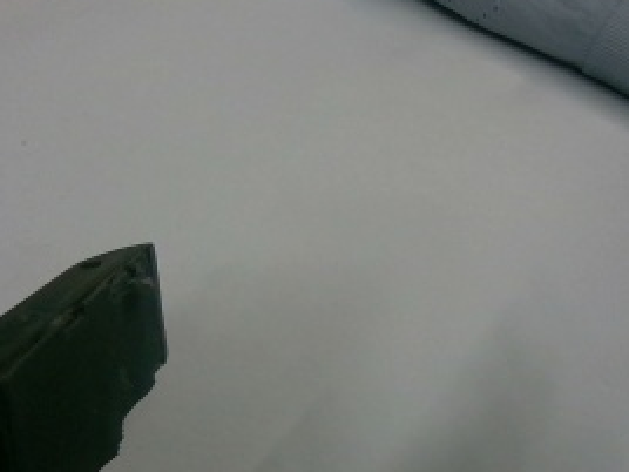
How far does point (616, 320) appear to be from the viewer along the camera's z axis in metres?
0.155

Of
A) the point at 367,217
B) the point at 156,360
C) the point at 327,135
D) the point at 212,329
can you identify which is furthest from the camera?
the point at 327,135

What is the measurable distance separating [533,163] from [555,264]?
0.050 meters

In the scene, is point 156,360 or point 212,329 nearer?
point 156,360

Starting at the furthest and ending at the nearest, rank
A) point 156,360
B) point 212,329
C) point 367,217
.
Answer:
1. point 367,217
2. point 212,329
3. point 156,360

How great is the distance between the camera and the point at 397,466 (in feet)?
0.422

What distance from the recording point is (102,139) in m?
0.199

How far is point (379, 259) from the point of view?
0.553 ft

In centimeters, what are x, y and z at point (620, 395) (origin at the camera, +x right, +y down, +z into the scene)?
(9.0, 4.7, 14.0)

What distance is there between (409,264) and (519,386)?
5.1 centimetres

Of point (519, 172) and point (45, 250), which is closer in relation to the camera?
point (45, 250)

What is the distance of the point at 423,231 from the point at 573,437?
7.9cm

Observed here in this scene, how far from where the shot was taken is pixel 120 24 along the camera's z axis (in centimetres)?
24.6

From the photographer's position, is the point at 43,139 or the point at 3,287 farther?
the point at 43,139

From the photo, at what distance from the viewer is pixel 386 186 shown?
0.188m

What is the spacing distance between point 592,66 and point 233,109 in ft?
0.544

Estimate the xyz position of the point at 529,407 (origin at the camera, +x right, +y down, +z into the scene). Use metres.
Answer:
(0.061, 0.049, 0.138)

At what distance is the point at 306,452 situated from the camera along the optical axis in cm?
13.1

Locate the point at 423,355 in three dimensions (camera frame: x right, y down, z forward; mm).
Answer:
(32, 35, 147)

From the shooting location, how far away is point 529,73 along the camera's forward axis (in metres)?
0.237

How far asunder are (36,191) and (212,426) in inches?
4.12

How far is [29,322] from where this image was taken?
6.9cm

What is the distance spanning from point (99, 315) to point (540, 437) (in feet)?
0.384
